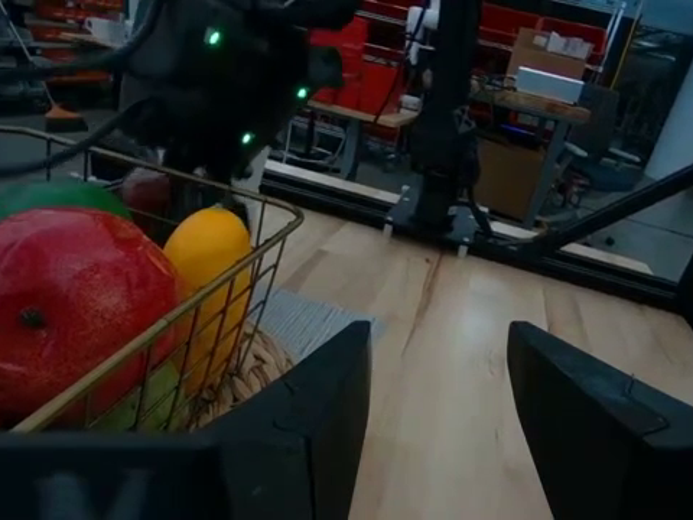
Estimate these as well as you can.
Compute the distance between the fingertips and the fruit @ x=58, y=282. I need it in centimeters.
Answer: 13.1
